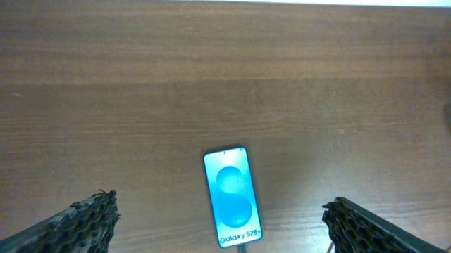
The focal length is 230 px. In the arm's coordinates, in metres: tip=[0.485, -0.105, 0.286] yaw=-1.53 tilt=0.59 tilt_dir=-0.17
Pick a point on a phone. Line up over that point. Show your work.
Phone: pixel (226, 161)
Where the gripper would land: (200, 166)
Error right in the image ~ 0.042 m
Error up in the image ~ 0.008 m
Image right, in the arm's axes = (cos(yaw), sin(yaw)) = (cos(-1.53), sin(-1.53)) = (0.041, -0.999)
Image up, in the arm's axes = (-sin(yaw), cos(yaw)) = (0.999, 0.041)
Move = error right * image right + error up * image up = 0.042 * (0.041, -0.999) + 0.008 * (0.999, 0.041) = (0.010, -0.042) m
New position = tip + move = (0.485, -0.105) + (0.010, -0.042) = (0.495, -0.147) m
Distance to move = sqrt(0.010**2 + (-0.042)**2) = 0.043 m
Lined up before moving (within 0.02 m)? 0.043 >= 0.02, so no
